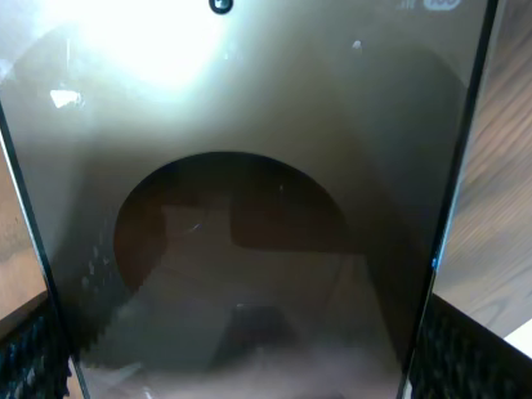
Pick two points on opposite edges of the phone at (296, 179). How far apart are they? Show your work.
Physical size ≈ 8.2 cm
Opposite edges: (13, 179), (457, 179)
Size in the image = 457 - 13 = 444 px
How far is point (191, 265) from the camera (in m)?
0.085
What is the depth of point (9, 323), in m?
0.077
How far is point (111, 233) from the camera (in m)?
0.082
